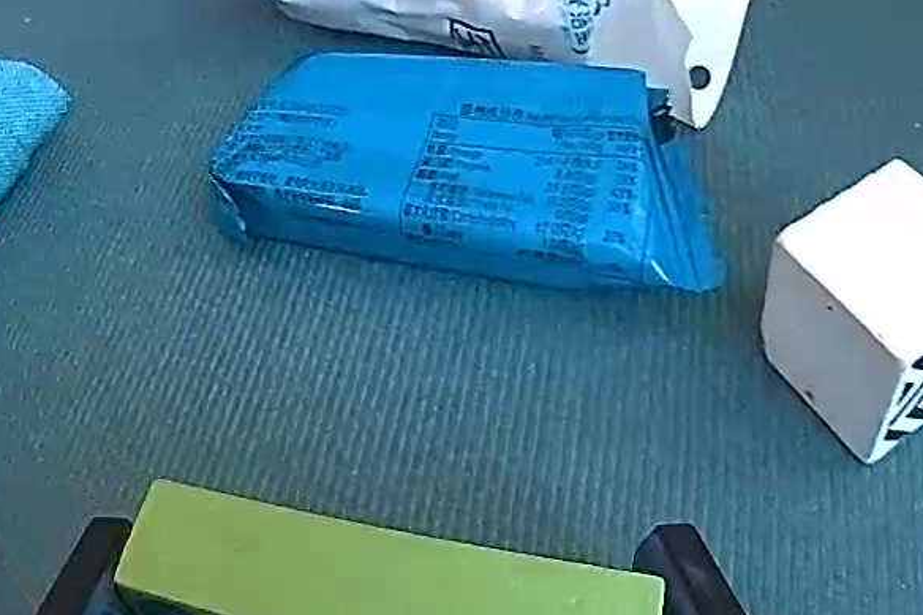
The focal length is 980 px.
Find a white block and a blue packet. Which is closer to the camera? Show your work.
White block: at (890, 299), depth ≈ 12.7 cm
Blue packet: at (522, 171), depth ≈ 17.5 cm
Comparison: 12.7 < 17.5
Answer: white block
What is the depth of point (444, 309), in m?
0.183
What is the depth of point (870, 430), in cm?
13.6
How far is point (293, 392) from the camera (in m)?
0.177
